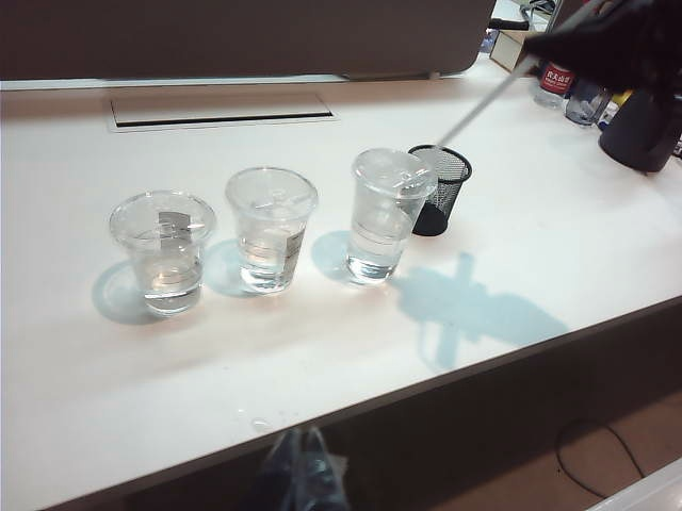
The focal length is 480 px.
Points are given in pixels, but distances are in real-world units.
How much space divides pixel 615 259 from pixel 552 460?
30.29 inches

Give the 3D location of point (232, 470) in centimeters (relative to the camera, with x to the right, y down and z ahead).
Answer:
(-27.3, 49.8, 113.3)

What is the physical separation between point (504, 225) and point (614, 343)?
45.12 inches

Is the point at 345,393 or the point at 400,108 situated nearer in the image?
the point at 345,393

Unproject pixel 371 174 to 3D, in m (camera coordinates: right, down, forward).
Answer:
(0.023, -0.090, 0.523)

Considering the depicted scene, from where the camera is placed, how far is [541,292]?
0.65m

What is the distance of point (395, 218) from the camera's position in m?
0.53

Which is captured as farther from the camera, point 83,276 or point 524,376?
point 524,376

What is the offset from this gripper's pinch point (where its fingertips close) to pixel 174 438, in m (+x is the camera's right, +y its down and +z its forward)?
(-0.145, 0.121, 0.331)

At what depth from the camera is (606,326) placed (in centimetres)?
64.4

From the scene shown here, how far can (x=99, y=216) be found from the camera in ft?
2.02

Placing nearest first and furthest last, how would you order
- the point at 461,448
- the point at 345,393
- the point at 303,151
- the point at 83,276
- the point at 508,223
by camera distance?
the point at 345,393
the point at 83,276
the point at 508,223
the point at 303,151
the point at 461,448

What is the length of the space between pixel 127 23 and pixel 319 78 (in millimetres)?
391

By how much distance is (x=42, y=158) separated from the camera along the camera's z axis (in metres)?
0.68

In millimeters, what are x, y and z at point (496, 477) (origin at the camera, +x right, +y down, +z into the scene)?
(366, 554, 1219)

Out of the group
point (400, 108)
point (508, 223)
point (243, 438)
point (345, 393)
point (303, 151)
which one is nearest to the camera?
point (243, 438)

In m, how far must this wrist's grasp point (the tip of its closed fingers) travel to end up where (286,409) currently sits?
0.39

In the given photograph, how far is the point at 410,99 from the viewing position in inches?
41.33

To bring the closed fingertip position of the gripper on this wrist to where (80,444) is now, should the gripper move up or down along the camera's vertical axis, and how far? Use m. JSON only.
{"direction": "down", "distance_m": 0.120}

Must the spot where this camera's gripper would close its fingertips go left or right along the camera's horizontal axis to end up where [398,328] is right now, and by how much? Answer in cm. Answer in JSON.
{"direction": "right", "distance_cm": 6.5}

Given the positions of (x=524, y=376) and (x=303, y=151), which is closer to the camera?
(x=303, y=151)

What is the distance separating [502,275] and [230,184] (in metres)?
0.39

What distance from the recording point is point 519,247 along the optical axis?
72.0 cm

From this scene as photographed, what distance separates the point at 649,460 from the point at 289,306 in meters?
1.28

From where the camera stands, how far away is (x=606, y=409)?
143.0 cm

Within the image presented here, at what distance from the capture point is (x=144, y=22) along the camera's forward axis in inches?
31.58

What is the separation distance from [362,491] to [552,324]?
74.0 centimetres
